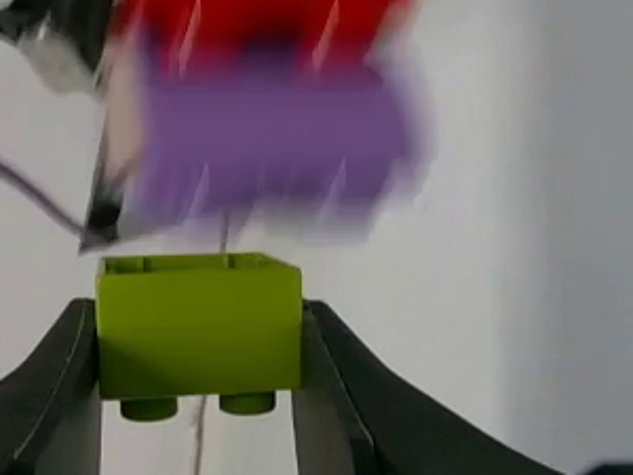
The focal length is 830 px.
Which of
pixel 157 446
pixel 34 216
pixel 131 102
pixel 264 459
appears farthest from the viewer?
pixel 34 216

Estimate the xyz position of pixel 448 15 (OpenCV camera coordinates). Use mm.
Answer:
(73, -125, 474)

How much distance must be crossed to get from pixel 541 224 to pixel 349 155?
31.7cm

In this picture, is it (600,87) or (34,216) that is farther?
(34,216)

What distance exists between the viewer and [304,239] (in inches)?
18.37

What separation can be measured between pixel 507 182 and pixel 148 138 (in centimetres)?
34.3

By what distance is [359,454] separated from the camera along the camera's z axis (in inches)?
3.41

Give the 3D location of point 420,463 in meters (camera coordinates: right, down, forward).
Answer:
(0.010, 0.021, 0.081)

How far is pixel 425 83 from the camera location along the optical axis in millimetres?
463

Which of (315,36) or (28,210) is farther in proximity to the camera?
(28,210)

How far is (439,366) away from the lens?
1.281ft

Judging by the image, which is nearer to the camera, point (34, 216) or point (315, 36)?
point (315, 36)

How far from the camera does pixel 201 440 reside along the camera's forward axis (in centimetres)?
44.8

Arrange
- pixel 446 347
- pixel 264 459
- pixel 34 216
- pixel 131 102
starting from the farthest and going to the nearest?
pixel 34 216
pixel 264 459
pixel 446 347
pixel 131 102

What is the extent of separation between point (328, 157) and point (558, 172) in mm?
328

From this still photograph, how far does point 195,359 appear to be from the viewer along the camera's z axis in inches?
4.95

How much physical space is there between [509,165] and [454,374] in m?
0.105

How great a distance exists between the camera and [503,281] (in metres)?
0.391

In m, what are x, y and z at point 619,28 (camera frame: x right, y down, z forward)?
(0.143, -0.100, 0.410)

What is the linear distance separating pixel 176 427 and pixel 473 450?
1.288ft

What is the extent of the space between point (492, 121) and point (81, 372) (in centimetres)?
34.9

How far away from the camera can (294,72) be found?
9.1 centimetres

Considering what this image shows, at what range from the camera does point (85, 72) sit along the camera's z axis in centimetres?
47.8
